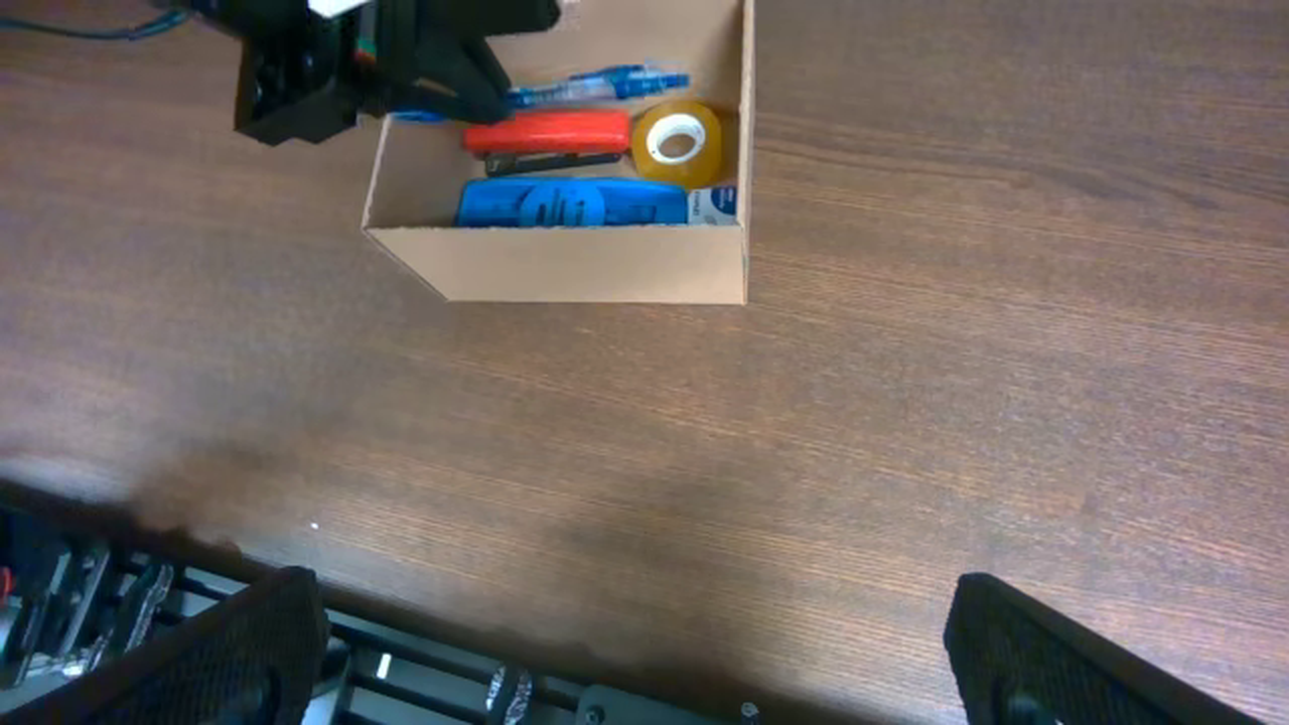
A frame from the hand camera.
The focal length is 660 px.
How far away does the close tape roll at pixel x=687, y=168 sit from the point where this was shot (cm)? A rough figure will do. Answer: Around 40 cm
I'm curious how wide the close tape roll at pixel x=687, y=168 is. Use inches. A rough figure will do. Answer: Around 2 in
